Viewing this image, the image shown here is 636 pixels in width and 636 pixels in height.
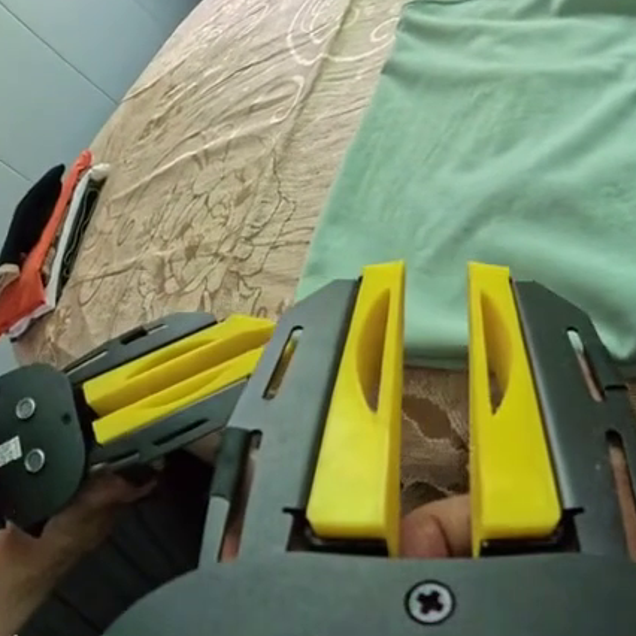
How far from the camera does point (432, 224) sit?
0.270m

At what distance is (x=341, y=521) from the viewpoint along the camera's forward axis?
0.065 metres

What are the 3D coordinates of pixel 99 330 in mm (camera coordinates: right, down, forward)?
(-321, 21, 584)

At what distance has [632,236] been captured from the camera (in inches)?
6.44

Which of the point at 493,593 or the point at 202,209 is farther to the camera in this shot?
the point at 202,209

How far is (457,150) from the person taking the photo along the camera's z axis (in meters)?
0.283

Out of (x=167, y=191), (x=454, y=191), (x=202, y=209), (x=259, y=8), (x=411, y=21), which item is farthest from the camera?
(x=259, y=8)

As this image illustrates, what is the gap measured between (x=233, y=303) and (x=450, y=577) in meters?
0.357

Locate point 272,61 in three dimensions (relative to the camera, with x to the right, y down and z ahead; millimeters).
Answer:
(-99, -422, 634)

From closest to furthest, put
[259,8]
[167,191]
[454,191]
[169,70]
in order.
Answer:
[454,191] → [167,191] → [259,8] → [169,70]

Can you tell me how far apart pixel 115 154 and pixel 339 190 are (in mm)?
978

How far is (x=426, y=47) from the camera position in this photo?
0.360 m

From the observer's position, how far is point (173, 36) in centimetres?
147.1

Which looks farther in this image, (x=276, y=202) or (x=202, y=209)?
(x=202, y=209)

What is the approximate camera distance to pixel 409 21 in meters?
0.385

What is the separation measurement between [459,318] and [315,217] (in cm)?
19.1

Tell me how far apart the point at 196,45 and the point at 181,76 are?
0.650 ft

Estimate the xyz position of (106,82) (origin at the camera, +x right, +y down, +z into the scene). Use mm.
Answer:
(-1191, -1168, 1912)

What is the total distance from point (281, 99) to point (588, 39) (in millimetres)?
409

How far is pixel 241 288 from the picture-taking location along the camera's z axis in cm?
39.2

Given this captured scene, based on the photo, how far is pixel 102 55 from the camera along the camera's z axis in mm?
1862

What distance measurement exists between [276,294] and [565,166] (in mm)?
243
